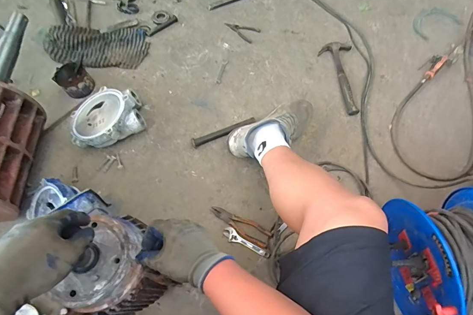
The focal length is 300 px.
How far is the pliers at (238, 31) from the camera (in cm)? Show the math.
Opposite edges: (224, 24), (260, 30)
Actual size across the line of sight ≈ 14.1 cm
Size in the image = √((260 − 224)² + (30 − 24)²) = 36 px
Distance from the camera = focal length × actual size ÷ size in the image = 300 × 14.1 ÷ 36 = 117.5 cm
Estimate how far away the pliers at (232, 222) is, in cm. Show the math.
Opposite edges: (211, 208), (268, 238)
Actual size across the line of sight ≈ 18.3 cm
Size in the image = √((268 − 211)² + (238 − 208)²) = 64 px
Distance from the camera = focal length × actual size ÷ size in the image = 300 × 18.3 ÷ 64 = 85.8 cm
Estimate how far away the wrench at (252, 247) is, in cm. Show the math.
Opposite edges: (224, 228), (267, 258)
Actual size across the line of sight ≈ 14.4 cm
Size in the image = √((267 − 224)² + (258 − 228)²) = 52 px
Distance from the camera = focal length × actual size ÷ size in the image = 300 × 14.4 ÷ 52 = 83.1 cm
